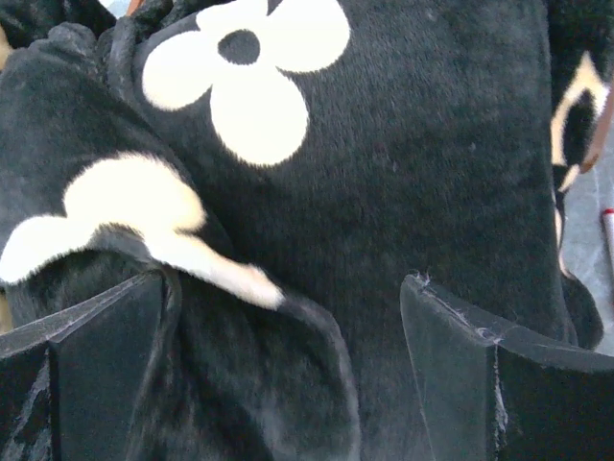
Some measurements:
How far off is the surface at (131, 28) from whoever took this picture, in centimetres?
24.4 cm
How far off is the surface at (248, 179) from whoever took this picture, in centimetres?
18.7 cm
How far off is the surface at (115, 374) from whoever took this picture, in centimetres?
10.8 cm
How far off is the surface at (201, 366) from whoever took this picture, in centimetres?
17.4 cm
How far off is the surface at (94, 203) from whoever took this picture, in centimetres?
14.8 cm
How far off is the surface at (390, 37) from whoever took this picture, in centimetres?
19.3 cm
